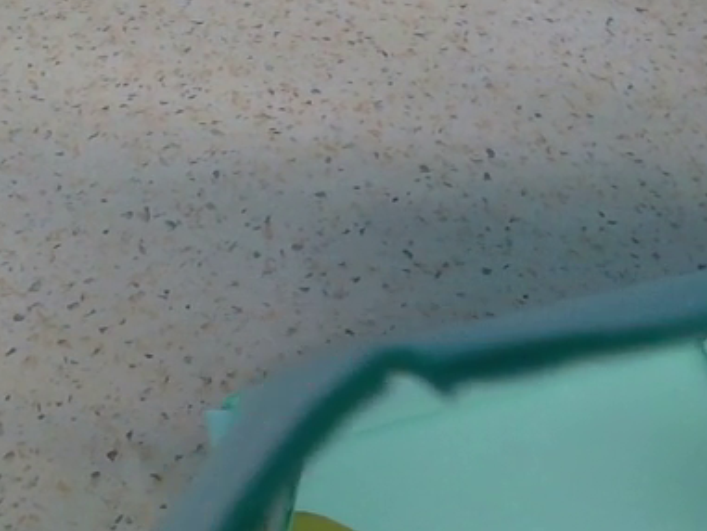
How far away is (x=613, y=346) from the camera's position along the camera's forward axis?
0.220 metres

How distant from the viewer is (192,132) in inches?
10.02

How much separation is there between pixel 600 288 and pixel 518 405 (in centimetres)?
6.0

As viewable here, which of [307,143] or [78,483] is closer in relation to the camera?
[78,483]

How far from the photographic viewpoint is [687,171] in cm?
28.0

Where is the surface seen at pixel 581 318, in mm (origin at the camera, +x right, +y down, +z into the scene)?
(69, 16, 232)

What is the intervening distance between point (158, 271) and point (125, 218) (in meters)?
0.024

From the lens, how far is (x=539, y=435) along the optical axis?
0.200m

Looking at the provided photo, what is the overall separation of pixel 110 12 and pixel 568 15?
193mm

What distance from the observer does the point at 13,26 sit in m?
0.272

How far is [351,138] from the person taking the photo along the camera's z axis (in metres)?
0.264

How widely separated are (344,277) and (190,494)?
0.272 ft

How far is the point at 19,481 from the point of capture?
17.7 cm

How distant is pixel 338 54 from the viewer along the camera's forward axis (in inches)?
11.37

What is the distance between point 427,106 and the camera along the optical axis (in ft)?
0.916

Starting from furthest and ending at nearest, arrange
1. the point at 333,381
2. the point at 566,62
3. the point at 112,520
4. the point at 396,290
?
the point at 566,62 → the point at 396,290 → the point at 333,381 → the point at 112,520

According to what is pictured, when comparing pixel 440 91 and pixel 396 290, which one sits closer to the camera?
pixel 396 290

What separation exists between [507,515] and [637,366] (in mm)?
61

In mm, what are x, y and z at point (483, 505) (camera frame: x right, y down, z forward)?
(33, 61, 187)

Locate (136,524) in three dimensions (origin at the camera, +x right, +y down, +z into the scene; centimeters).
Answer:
(-5.5, 6.6, 17.6)

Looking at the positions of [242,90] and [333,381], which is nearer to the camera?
[333,381]

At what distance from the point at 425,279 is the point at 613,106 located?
11.8cm

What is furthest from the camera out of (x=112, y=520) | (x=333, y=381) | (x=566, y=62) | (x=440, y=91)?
(x=566, y=62)
